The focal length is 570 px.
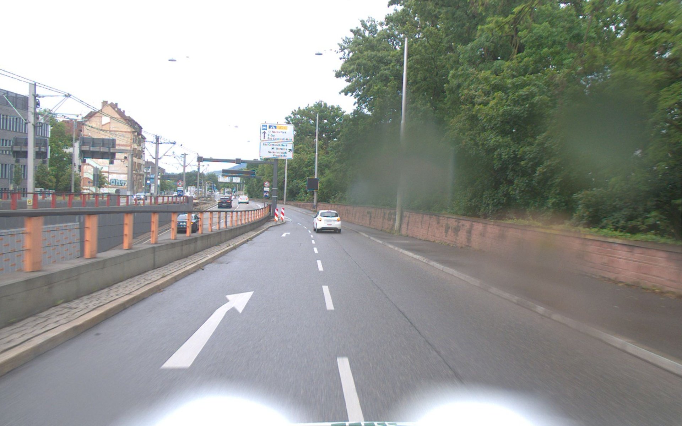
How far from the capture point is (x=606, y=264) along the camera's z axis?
12679 mm

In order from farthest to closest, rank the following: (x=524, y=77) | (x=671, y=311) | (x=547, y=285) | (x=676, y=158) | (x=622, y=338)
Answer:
(x=524, y=77) → (x=676, y=158) → (x=547, y=285) → (x=671, y=311) → (x=622, y=338)

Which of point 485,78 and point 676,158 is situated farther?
point 485,78

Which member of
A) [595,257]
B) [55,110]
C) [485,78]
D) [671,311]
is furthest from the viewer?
[55,110]

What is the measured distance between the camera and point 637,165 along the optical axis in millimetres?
15131

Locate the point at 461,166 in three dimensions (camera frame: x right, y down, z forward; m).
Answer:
(5.38, -1.92, 26.86)

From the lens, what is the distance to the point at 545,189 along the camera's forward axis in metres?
19.3

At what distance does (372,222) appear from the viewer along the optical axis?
45.1 meters

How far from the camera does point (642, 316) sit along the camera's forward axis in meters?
8.11

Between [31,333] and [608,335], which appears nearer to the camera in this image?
[31,333]

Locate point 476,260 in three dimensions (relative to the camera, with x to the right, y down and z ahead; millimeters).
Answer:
(3858, 1433, 17052)

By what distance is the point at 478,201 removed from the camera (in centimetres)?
2484

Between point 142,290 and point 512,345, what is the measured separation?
613 centimetres

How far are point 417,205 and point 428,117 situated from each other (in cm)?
886

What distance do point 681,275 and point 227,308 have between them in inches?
309

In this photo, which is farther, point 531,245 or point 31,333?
point 531,245

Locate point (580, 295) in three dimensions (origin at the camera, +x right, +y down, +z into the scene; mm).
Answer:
(4080, 1432, 9990)

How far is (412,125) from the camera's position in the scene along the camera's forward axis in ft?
142

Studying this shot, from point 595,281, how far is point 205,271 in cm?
885

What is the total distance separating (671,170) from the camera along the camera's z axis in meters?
16.1

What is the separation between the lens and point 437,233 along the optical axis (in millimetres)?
27514

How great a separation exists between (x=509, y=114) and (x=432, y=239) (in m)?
9.53

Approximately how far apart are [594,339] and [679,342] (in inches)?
35.6
